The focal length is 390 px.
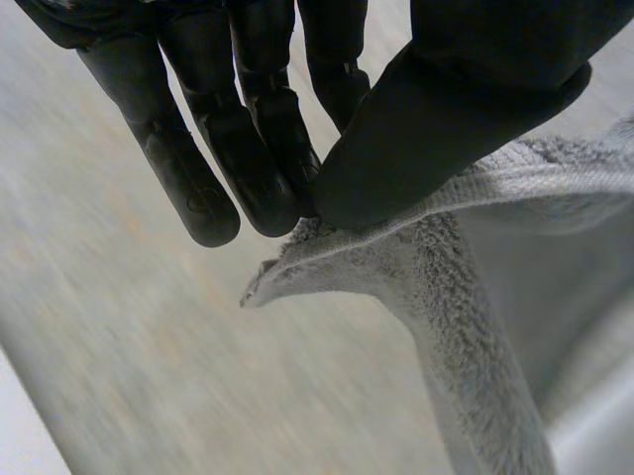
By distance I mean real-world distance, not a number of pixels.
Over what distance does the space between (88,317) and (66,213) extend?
0.487 ft

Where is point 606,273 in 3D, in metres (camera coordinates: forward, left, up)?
(0.586, -0.439, -0.050)

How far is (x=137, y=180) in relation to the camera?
0.555 m

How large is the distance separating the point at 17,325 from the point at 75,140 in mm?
266

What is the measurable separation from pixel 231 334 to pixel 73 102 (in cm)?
40.9

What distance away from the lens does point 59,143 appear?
550mm

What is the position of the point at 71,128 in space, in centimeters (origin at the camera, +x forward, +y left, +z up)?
(55.6, 35.5, 16.3)

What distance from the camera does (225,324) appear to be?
1.755 feet

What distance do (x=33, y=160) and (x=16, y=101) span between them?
0.093m

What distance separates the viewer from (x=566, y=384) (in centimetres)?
55.2

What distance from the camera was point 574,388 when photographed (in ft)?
1.810

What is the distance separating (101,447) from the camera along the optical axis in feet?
1.637

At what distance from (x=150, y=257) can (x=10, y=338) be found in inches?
8.05

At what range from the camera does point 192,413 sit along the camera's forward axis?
513mm

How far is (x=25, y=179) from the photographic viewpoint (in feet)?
1.764

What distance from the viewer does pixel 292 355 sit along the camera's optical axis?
535mm

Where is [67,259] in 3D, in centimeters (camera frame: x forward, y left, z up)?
(52.8, 34.3, -2.6)

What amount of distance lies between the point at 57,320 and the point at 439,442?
0.541 meters
